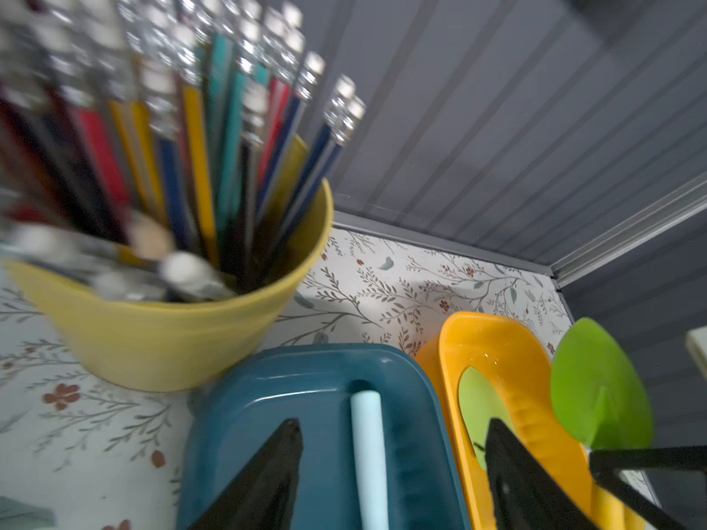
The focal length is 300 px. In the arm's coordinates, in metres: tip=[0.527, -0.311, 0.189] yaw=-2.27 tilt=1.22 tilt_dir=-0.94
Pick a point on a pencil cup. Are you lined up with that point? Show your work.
Pencil cup: at (151, 346)
Spot straight below the gripper: (259, 481)
Error right in the picture ≈ -0.076 m
Error up in the picture ≈ 0.026 m
Picture right, in the arm's axes = (cos(yaw), sin(yaw)) = (cos(-2.27), sin(-2.27)) = (-0.644, -0.765)
Picture up, in the arm's axes = (-sin(yaw), cos(yaw)) = (0.765, -0.644)
Move = error right × picture right + error up × picture up = -0.076 × (-0.644, -0.765) + 0.026 × (0.765, -0.644) = (0.069, 0.041) m
Goal = tip + move = (0.527, -0.311) + (0.069, 0.041) = (0.596, -0.270) m
Distance to move = √(0.069² + 0.041²) = 0.080 m
Lined up (within 0.02 m)? 0.080 ≥ 0.02, so no
